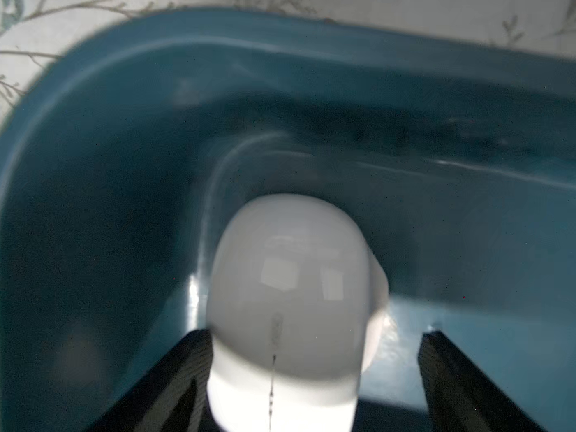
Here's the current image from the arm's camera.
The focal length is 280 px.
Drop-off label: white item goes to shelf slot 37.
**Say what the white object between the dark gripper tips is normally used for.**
moving a computer's cursor and clicking

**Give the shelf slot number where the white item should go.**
The white item should go to shelf slot 37.

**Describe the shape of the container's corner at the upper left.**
The corner is rounded, curving smoothly between the two sides.

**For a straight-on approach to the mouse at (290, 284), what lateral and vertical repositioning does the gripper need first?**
left 0.4 inches and up 0.9 inches

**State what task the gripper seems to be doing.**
The gripper seems to be picking up a white computer mouse from a teal bin, or placing it there.

